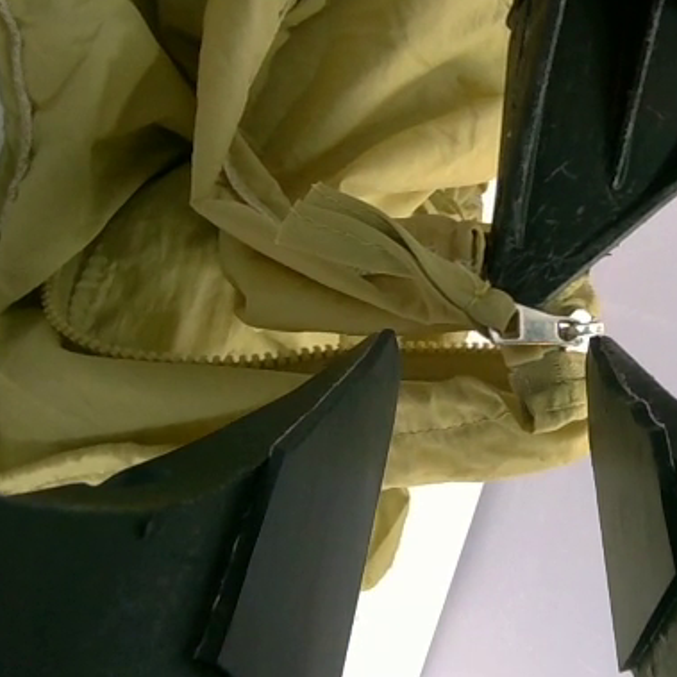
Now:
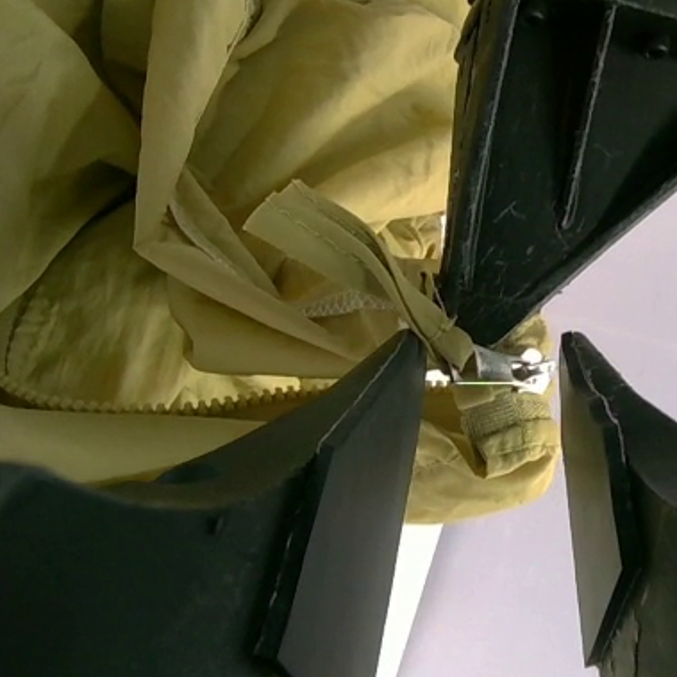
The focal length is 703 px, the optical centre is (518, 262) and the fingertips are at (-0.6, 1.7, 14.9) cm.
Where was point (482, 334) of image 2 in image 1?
[530, 293]
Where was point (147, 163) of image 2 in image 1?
[202, 124]
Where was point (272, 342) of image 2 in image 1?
[323, 298]
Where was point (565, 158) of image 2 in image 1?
[617, 118]
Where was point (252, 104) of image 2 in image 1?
[302, 71]
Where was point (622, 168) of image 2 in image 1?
[674, 131]
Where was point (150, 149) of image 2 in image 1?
[206, 110]
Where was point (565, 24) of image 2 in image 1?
out of view
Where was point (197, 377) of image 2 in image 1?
[249, 332]
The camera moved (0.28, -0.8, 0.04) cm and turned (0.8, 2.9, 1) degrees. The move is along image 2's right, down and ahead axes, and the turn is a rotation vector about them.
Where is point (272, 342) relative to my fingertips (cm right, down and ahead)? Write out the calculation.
In image 1: (323, 298)
Lens distortion: small
Without the rotation = (323, 298) rotated by (-0.8, -2.9, -1) degrees = (285, 312)
Disparity in y = 312 - 342 = -30 px
Pixels from centre = 312 - 262 = 50 px
Depth = (focal length · move down - pixels from centre · move ahead) / disparity = (703 · (-0.8) - 50 · 0.04) / (-30) = (-562.4 - 2) / (-30) = -564.4 / (-30) = 18.8 cm
Right of the camera = (x - centre x) · depth / focal length = (272 - 518) · 18.8 / 703 = -6.6 cm
Down from the camera = (y - centre y) · depth / focal length = (342 - 262) · 18.8 / 703 = 2.1 cm
From the fingertips = (right, down, depth) - fingertips = (-6.6, 2.1, 18.8) - (-0.6, 1.7, 14.9) = (-6.0, 0.4, 3.9) cm
Would closing now pinch that exact spot? no
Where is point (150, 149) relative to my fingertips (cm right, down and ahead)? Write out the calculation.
In image 1: (206, 110)
Lens distortion: small
Without the rotation = (206, 110) rotated by (-0.8, -2.9, -1) degrees = (161, 123)
Disparity in y = 123 - 149 = -26 px
Pixels from centre = 123 - 262 = -139 px
Depth = (focal length · move down - pixels from centre · move ahead) / disparity = (703 · (-0.8) - (-139) · 0.04) / (-26) = (-562.4 - (-5.56)) / (-26) = -556.84 / (-26) = 21.4 cm
Right of the camera = (x - centre x) · depth / focal length = (150 - 518) · 21.4 / 703 = -11.2 cm
Down from the camera = (y - centre y) · depth / focal length = (149 - 262) · 21.4 / 703 = -3.4 cm
From the fingertips = (right, down, depth) - fingertips = (-11.2, -3.4, 21.4) - (-0.6, 1.7, 14.9) = (-10.6, -5.1, 6.5) cm
Would closing now pinch that exact spot? no
